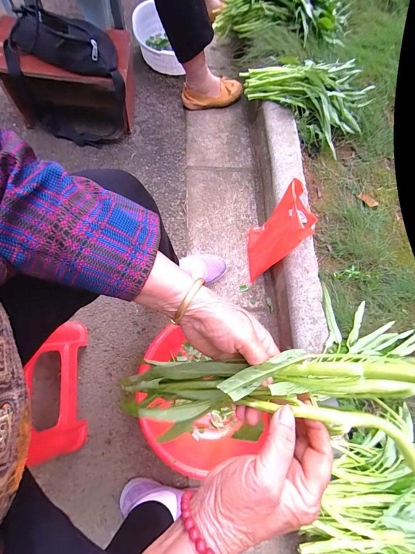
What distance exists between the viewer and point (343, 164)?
889mm

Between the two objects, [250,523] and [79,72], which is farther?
[79,72]

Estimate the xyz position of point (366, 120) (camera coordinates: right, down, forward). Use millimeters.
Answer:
(563, -553, 921)

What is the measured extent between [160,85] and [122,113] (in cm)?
29.1

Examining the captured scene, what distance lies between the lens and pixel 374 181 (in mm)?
908

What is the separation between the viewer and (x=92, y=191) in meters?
0.266

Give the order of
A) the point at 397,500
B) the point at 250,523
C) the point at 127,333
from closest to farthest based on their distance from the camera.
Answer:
the point at 250,523
the point at 397,500
the point at 127,333

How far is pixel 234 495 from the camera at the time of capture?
0.195 meters

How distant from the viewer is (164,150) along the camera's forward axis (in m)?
0.927

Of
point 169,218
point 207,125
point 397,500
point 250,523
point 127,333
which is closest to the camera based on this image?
point 250,523

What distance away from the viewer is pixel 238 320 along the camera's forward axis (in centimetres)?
25.0

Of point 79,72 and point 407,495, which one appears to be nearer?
point 407,495

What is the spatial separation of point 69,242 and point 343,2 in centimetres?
161.2

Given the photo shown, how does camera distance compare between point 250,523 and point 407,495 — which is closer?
point 250,523

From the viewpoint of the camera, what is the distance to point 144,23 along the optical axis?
1049 millimetres

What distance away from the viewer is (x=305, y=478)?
21.3 cm

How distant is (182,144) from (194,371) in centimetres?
88.1

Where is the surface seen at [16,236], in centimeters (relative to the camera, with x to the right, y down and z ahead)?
(-17.2, -3.7, 23.3)

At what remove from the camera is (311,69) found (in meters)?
0.839

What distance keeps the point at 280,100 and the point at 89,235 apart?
89.6cm

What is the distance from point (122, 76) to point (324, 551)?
3.883 feet

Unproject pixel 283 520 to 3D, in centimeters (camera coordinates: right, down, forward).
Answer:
(5.7, 18.1, 19.4)

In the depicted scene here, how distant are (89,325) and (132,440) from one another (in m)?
0.312
